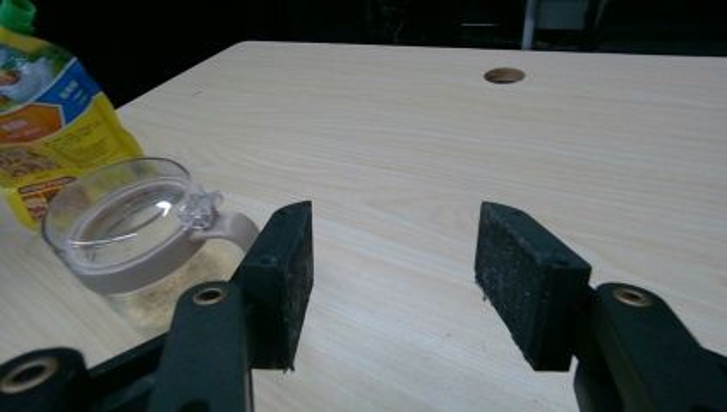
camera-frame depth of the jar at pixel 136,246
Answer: Roughly 19.1 cm
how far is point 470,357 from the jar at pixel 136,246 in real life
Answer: Roughly 19.4 cm
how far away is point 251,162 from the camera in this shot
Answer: Roughly 41.3 cm
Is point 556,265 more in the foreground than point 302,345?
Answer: Yes
